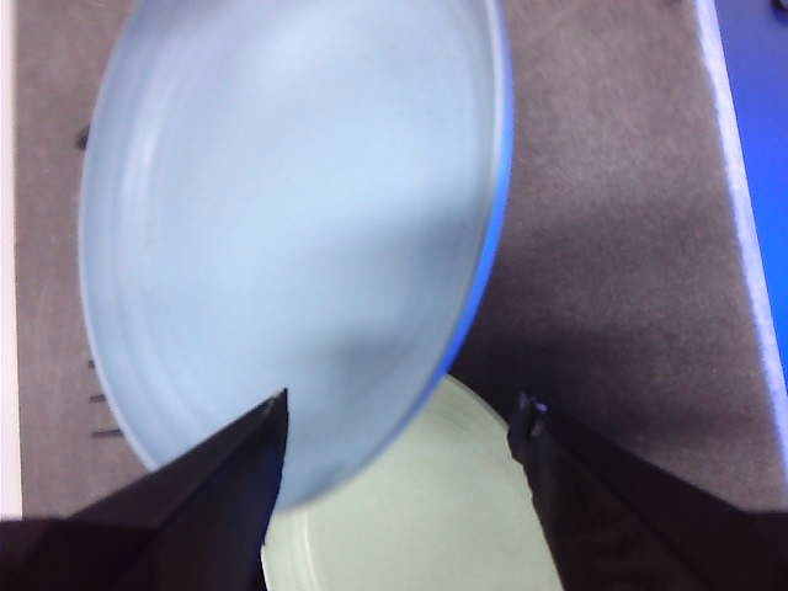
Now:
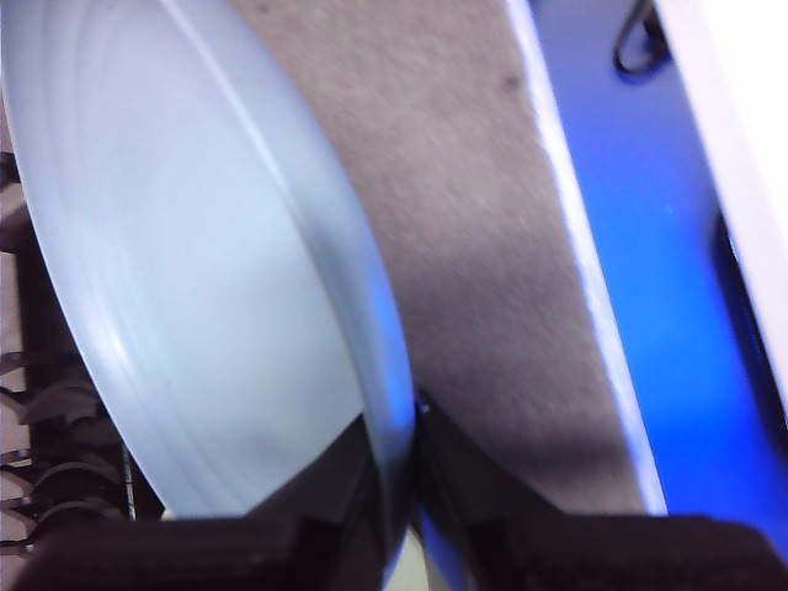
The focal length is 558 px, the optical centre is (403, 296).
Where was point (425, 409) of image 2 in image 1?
on the gripper
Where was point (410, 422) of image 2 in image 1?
on the gripper
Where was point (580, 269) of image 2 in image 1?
[734, 196]
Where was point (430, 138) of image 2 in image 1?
[575, 56]
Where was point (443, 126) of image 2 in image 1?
[591, 42]
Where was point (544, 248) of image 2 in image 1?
[694, 173]
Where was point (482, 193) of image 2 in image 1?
[628, 114]
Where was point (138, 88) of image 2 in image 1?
out of view
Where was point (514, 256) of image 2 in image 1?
[658, 181]
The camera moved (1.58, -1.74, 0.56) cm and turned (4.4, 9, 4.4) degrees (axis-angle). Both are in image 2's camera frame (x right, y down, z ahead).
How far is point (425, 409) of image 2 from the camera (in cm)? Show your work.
In image 1: it moves with the camera, so can't triangulate
Depth by eye ~ 11.8 cm
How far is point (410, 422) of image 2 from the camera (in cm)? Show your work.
In image 1: it moves with the camera, so can't triangulate
Depth by eye ~ 11.0 cm
